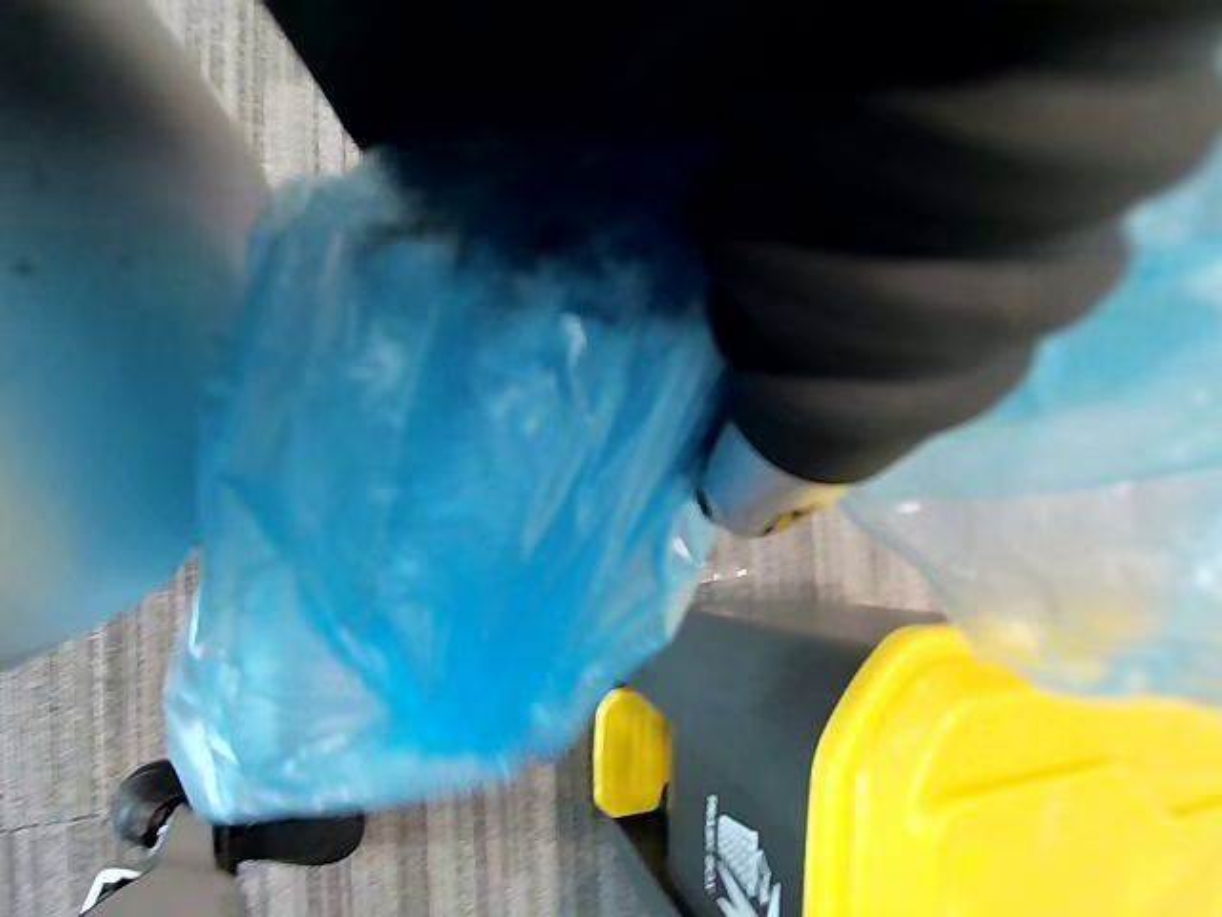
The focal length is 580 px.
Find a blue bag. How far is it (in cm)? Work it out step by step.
Pixel: (455, 530)
Edges: (205, 466), (711, 541)
Apparent span = √((711 - 205)² + (541 - 466)²) = 512 px
True span ≈ 8.9 cm
Depth = focal length × true span / apparent span = 580 × 8.9 / 512 = 10.1 cm
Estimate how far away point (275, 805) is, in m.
0.118
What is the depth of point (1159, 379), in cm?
8.5
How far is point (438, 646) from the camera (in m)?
0.110
